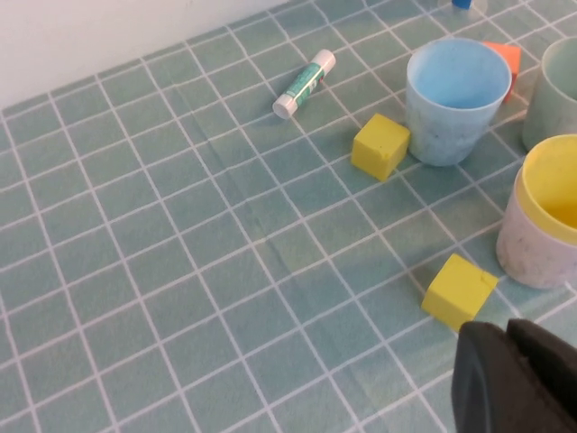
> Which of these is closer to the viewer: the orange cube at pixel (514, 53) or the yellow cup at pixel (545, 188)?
The yellow cup.
